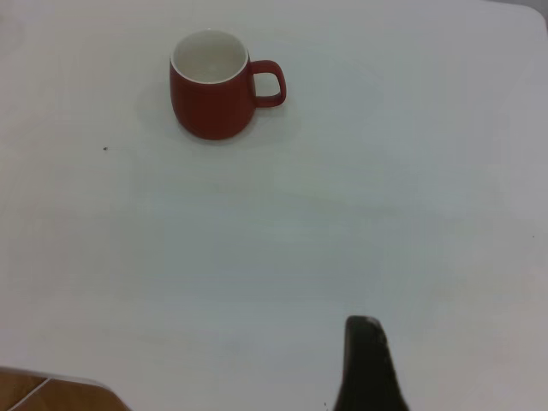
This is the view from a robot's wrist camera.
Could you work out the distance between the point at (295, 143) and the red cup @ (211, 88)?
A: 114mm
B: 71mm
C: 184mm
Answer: A
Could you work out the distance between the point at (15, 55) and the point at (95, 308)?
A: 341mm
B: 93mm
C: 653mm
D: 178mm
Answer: A
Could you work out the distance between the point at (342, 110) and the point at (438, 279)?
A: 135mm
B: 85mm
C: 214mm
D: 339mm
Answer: C
